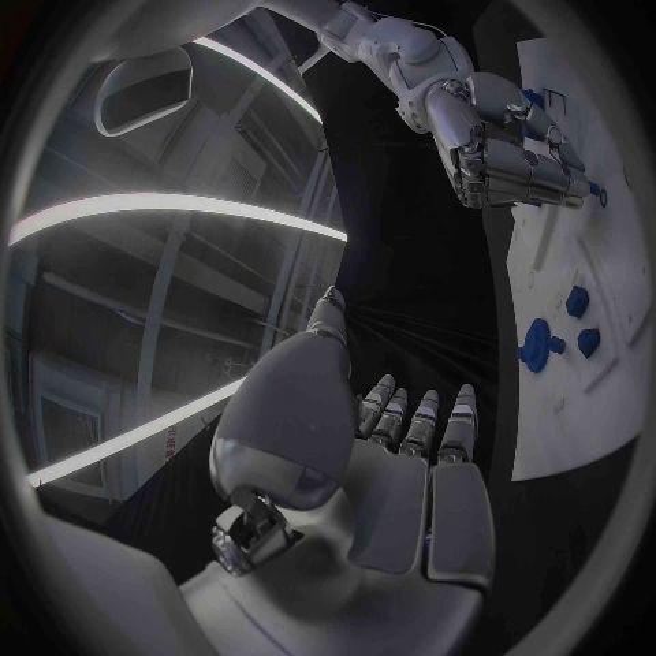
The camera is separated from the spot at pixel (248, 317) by 2.54m.
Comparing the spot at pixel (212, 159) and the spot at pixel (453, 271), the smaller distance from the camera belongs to the spot at pixel (453, 271).
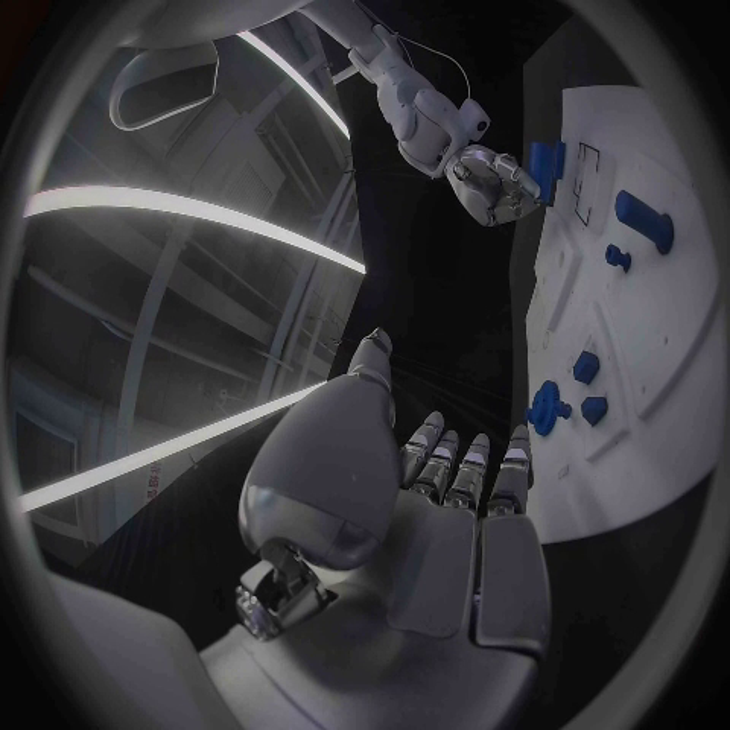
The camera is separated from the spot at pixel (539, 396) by 0.20m.
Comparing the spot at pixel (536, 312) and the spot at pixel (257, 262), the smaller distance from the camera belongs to the spot at pixel (536, 312).
